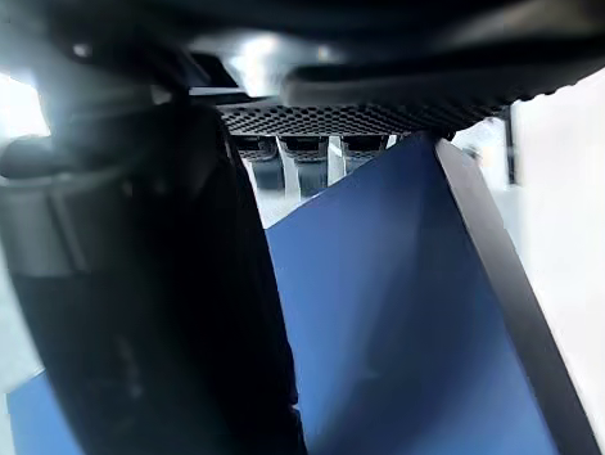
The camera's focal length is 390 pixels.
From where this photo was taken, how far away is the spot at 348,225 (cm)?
8.7 cm.
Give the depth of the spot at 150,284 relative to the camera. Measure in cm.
4.9 cm.
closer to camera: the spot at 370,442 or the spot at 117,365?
The spot at 117,365.
